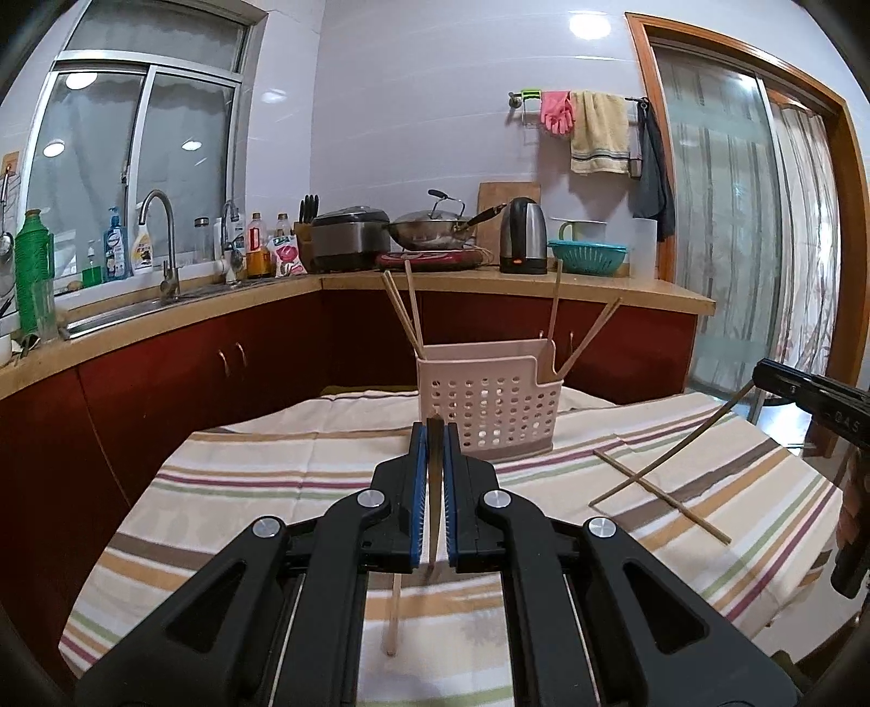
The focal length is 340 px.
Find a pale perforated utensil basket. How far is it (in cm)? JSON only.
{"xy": [484, 389], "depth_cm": 38.4}
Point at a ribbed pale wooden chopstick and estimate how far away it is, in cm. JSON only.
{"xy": [669, 499], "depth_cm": 30.1}
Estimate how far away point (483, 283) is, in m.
0.819
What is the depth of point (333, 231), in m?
1.093
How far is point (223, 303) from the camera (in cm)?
68.0
